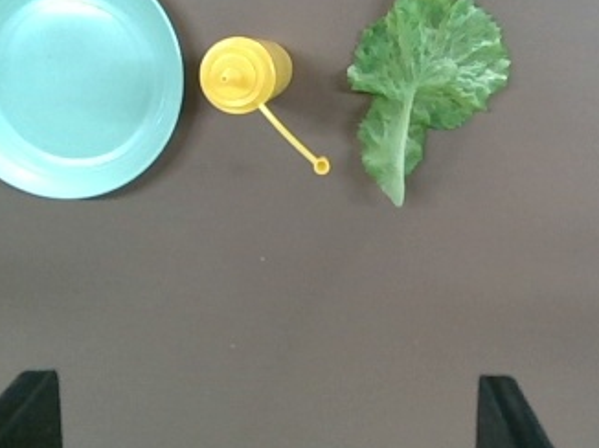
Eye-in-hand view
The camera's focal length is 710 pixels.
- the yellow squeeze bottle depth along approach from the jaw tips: 27.8 cm
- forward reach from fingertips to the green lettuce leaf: 40.2 cm
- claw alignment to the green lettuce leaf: right: 10.2 cm and up: 7.3 cm
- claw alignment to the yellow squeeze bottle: left: 3.2 cm and up: 6.4 cm
